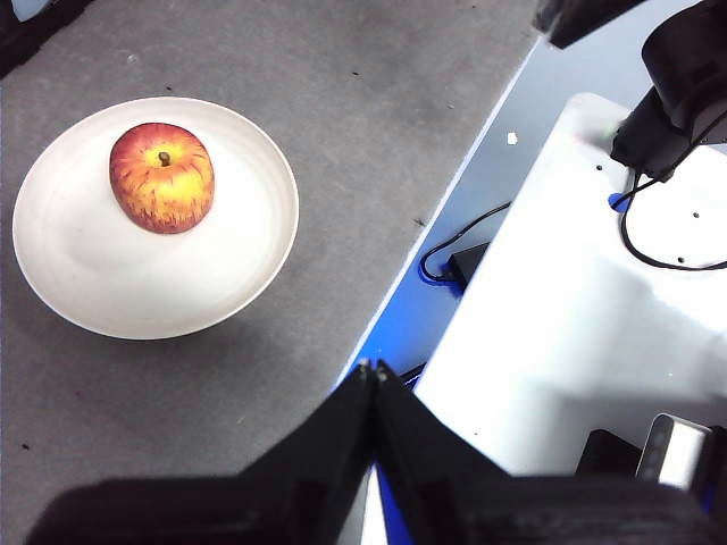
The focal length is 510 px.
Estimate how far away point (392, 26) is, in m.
0.510
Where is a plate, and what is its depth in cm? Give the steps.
Pixel: (102, 274)
Endpoints: (13, 218), (298, 218)
Span in pixels = 298 - 13 = 285 px
Actual span ≈ 19.9 cm
Distance = focal length * actual span / span in pixels = 510 * 19.9 / 285 = 35.6 cm
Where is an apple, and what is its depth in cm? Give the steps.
Pixel: (163, 176)
Endpoints: (161, 123), (161, 233)
Span in pixels = 233 - 123 = 110 px
Actual span ≈ 7.9 cm
Distance = focal length * actual span / span in pixels = 510 * 7.9 / 110 = 36.6 cm
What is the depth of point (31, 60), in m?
0.450
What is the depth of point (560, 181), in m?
0.449
